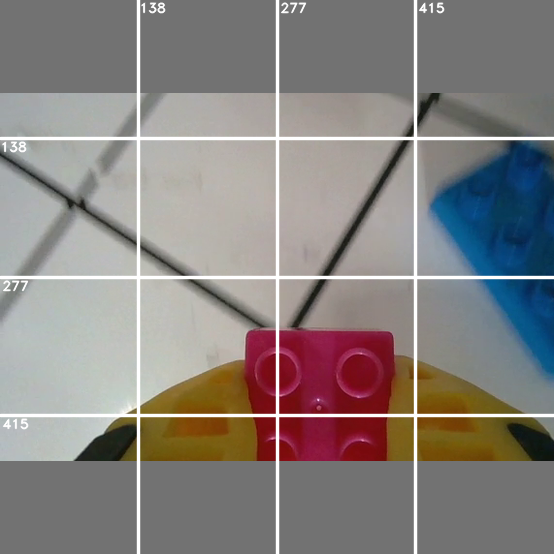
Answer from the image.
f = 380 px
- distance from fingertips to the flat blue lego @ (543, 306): 6 centimeters
